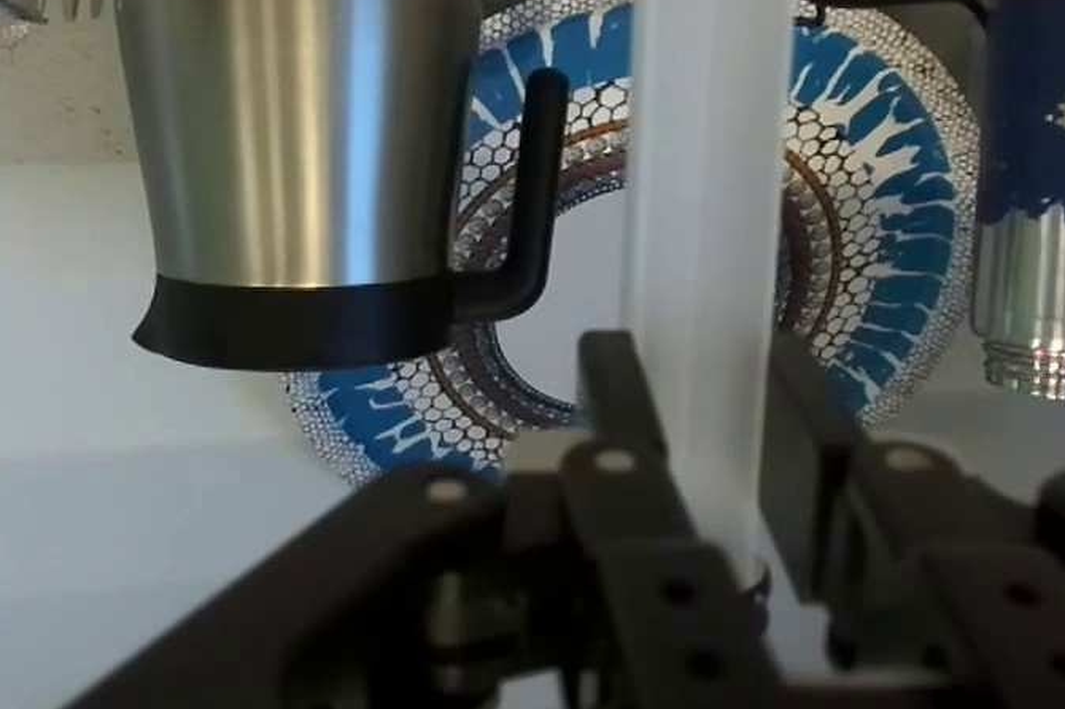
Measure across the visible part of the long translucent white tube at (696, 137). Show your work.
Physical size ≈ 2.1 cm
Edge pixels: (629, 135), (781, 141)
Size in the image = √((781 - 629)² + (141 - 135)²) = 152 px
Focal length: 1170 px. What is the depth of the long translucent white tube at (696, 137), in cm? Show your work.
Distance from the camera = focal length × physical size / size in the image = 1170 × 2.1 / 152 = 16.2 cm
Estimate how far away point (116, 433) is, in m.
0.701
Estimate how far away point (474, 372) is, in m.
0.686
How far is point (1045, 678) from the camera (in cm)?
8.6
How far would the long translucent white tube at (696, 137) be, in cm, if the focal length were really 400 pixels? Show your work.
Distance from the camera = focal length × physical size / size in the image = 400 × 2.1 / 152 = 5.5 cm
